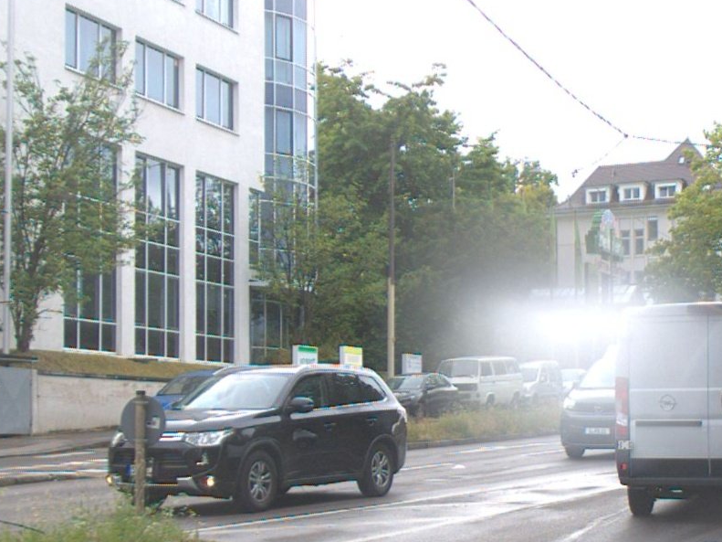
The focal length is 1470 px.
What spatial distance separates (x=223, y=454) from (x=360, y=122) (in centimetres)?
5136

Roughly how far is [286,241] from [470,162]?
19.4 metres

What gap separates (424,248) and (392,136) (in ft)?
20.2

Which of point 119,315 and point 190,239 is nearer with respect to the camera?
point 119,315

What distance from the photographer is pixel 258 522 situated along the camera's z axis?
50.1 feet

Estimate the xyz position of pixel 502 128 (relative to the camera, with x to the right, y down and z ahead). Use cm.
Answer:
(675, -645, 7056)

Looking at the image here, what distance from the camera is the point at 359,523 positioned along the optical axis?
49.6ft

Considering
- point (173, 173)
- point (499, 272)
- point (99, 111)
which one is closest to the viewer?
point (99, 111)

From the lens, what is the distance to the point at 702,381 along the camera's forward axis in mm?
14724

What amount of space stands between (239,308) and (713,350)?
3763 centimetres

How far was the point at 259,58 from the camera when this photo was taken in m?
53.7

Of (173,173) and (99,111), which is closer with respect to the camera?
(99,111)

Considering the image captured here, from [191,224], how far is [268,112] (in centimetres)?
702

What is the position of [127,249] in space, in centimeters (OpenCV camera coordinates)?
(-578, -51, 3707)

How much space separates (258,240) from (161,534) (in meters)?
41.4

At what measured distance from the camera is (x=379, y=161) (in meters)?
65.0

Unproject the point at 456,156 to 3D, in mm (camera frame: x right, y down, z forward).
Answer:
(4232, -4789, 65122)

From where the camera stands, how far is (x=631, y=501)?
14.8 metres

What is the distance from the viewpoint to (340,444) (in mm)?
17958

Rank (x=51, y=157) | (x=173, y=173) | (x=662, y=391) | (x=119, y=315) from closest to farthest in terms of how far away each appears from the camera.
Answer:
1. (x=662, y=391)
2. (x=51, y=157)
3. (x=119, y=315)
4. (x=173, y=173)

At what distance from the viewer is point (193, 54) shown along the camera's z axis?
49356 mm

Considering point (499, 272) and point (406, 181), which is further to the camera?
point (406, 181)

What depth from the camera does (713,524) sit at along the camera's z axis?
1451 centimetres
